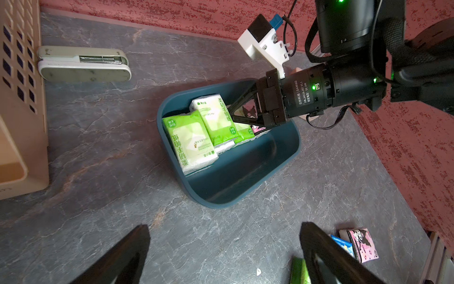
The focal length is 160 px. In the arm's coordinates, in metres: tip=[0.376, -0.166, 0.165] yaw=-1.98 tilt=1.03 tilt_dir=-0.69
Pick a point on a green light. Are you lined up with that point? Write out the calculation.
Green light: at (313, 87)
Going straight down, the gripper lands at: (178, 232)
Error right in the picture ≈ 0.117 m
Error up in the picture ≈ 0.150 m
Picture right, in the arm's axes = (cos(yaw), sin(yaw)) = (cos(-1.98), sin(-1.98)) = (-0.398, -0.917)
Picture up, in the arm's axes = (-sin(yaw), cos(yaw)) = (0.917, -0.398)
Move = error right × picture right + error up × picture up = 0.117 × (-0.398, -0.917) + 0.150 × (0.917, -0.398) = (0.091, -0.167) m
Target = tip + move = (0.376, -0.166) + (0.091, -0.167) = (0.467, -0.333) m
Distance to move = √(0.091² + (-0.167)²) = 0.190 m
Lined up (within 0.02 m)? 0.190 ≥ 0.02, so no
